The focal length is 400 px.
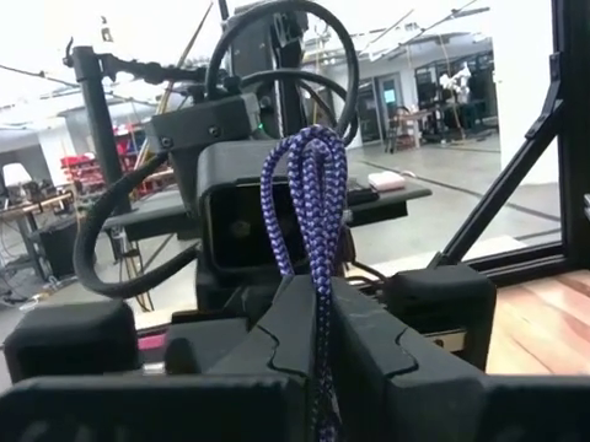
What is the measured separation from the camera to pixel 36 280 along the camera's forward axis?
359.4cm

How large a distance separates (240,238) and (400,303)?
0.071 meters

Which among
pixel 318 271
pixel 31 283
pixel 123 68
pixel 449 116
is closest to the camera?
pixel 318 271

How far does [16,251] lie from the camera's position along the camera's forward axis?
12.056 feet

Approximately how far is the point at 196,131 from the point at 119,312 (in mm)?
101

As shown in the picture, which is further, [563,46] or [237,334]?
[563,46]

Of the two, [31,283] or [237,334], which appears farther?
[31,283]

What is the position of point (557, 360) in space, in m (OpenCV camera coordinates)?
(0.259, 0.138, 0.396)

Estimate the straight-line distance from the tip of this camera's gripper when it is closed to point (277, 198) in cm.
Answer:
5.7

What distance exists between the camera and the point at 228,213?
0.162 m

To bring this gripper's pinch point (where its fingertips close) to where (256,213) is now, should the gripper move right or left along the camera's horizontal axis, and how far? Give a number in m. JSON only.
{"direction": "left", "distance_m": 0.023}

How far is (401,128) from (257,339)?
15.827 ft

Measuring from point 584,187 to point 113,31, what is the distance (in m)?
4.097

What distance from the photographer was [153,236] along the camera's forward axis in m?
0.918

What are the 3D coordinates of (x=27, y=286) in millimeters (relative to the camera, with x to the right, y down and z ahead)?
(-2447, 601, 3528)

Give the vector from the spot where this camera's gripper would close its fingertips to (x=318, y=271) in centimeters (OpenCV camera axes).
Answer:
(-0.1, -0.8, -1.1)

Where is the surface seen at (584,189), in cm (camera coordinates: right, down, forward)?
(38.3, -4.2, 53.4)

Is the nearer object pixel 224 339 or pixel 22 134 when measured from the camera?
pixel 224 339

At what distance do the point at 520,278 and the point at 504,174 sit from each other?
0.479 feet

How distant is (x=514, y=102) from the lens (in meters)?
3.440

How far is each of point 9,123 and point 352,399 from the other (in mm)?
4936

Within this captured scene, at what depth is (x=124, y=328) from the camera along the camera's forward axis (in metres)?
0.148

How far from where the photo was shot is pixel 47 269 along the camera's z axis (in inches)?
140.60

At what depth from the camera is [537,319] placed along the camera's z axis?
0.467 metres

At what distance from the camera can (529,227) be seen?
9.040ft

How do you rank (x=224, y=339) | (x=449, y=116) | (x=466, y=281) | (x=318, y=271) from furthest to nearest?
1. (x=449, y=116)
2. (x=466, y=281)
3. (x=224, y=339)
4. (x=318, y=271)

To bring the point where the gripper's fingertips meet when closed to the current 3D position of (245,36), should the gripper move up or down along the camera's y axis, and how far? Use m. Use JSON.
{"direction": "up", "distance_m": 0.184}
